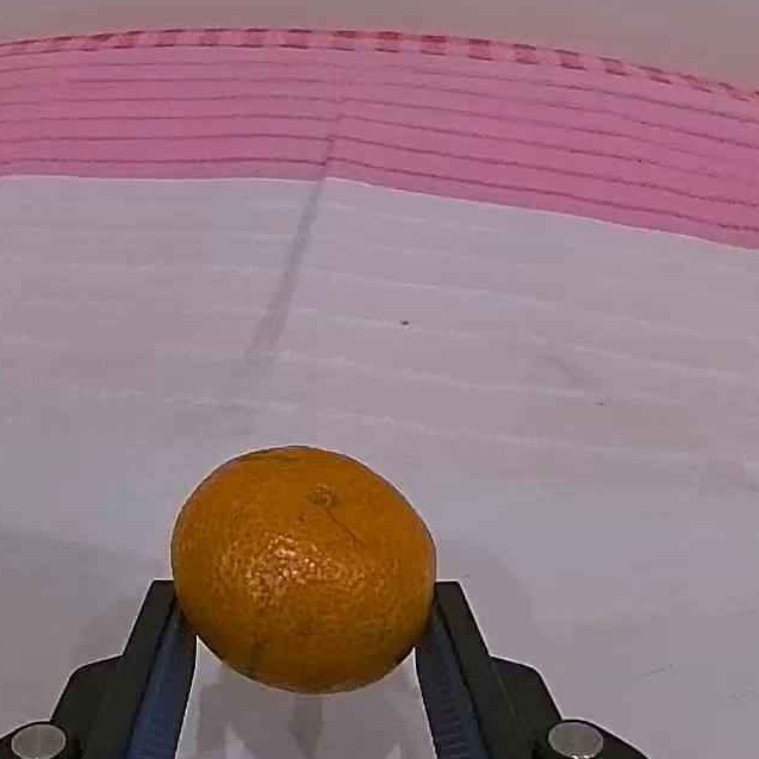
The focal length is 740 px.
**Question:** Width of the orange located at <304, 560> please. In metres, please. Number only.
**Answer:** 0.041

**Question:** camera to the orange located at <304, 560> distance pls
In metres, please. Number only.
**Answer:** 0.103

